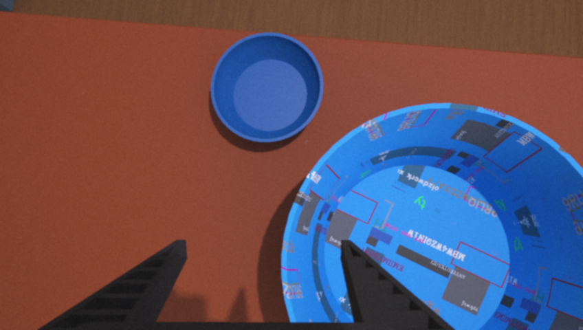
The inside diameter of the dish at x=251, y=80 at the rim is 93 millimetres.
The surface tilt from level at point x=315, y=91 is 66°.
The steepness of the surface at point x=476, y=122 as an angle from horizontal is 77°.
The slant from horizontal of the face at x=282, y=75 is 0°.
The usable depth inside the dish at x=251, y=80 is 25 millimetres.
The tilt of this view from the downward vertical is 9°.
